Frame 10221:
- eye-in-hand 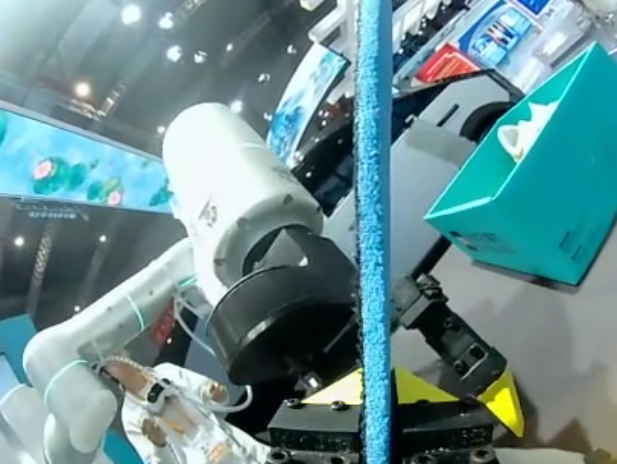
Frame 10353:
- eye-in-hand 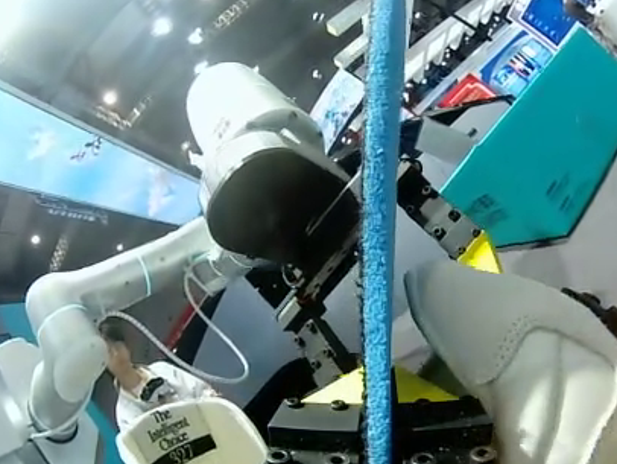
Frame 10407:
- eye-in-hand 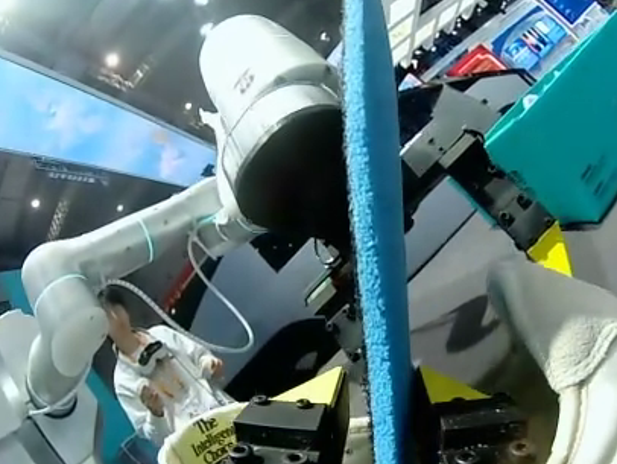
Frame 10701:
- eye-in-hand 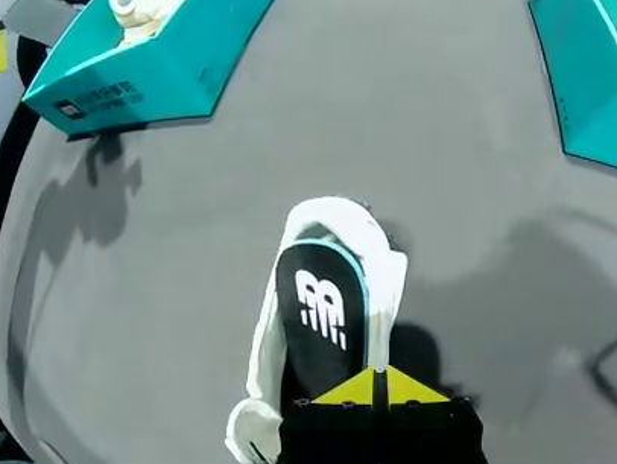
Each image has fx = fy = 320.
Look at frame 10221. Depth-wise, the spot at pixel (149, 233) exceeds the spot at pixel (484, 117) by 3.35 m.
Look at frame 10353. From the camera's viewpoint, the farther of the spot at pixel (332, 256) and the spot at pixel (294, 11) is the spot at pixel (294, 11).
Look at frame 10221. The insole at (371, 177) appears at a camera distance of 0.07 m.
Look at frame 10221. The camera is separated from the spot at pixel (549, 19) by 3.98 m.
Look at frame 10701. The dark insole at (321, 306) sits 0.19 m from the camera.
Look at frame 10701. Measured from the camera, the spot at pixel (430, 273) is 0.26 m away.
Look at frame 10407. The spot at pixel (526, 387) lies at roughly 0.18 m from the camera.
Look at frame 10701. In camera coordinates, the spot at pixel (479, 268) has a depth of 0.25 m.
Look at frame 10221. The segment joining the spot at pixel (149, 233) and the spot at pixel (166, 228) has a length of 0.38 m.
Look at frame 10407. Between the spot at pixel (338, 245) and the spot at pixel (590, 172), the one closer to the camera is the spot at pixel (338, 245).
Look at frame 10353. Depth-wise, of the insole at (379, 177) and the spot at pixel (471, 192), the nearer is the insole at (379, 177).
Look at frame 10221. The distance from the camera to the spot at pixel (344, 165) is 2.72 m.
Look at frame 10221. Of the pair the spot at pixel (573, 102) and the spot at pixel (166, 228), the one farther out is the spot at pixel (166, 228).
